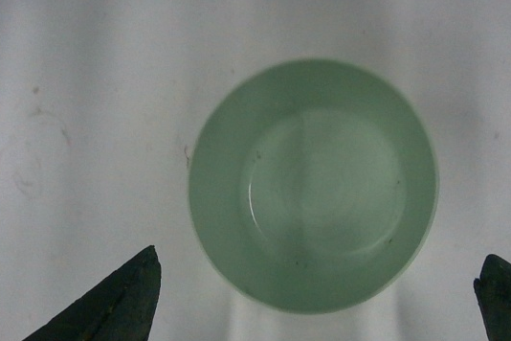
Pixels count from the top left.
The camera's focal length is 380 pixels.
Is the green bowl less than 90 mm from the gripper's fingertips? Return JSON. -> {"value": false}
